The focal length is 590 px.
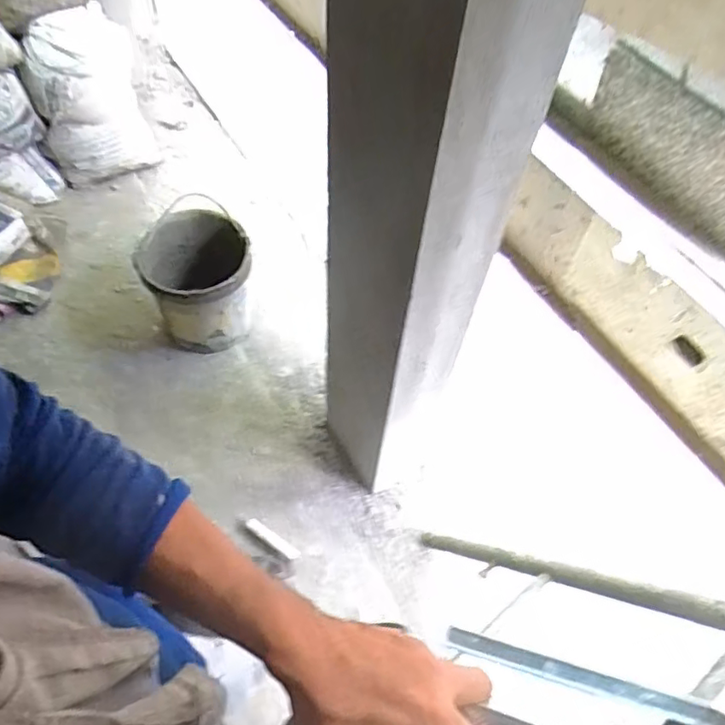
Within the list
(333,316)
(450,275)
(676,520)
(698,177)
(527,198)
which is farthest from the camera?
(527,198)

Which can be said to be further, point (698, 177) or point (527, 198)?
point (527, 198)

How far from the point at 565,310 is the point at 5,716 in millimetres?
1951

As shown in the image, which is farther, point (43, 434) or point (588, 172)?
point (588, 172)

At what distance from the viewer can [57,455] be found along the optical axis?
0.37m

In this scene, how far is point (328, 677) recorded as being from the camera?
34.4cm

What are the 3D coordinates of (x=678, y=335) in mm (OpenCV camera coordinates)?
(853, -73, 1602)

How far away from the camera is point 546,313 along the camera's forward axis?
1.99m

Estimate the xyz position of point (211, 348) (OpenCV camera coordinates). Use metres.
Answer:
(-0.460, -0.043, 1.813)

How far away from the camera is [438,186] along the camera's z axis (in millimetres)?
701

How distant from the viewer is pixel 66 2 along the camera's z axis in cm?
191.2

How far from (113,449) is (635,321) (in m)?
1.62

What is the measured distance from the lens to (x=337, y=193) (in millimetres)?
1019

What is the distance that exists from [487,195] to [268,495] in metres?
1.11

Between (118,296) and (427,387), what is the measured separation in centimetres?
125.8

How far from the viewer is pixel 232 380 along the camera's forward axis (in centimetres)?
183.3

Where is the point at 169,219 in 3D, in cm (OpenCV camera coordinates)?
(-56.0, -41.4, 172.0)

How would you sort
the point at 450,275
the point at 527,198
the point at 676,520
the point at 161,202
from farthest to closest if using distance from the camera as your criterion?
the point at 161,202
the point at 527,198
the point at 676,520
the point at 450,275

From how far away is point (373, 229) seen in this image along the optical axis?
1075 mm

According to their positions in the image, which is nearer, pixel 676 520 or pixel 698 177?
pixel 698 177

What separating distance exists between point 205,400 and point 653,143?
4.779ft

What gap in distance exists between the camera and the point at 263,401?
5.945ft

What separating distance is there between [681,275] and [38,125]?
6.661ft
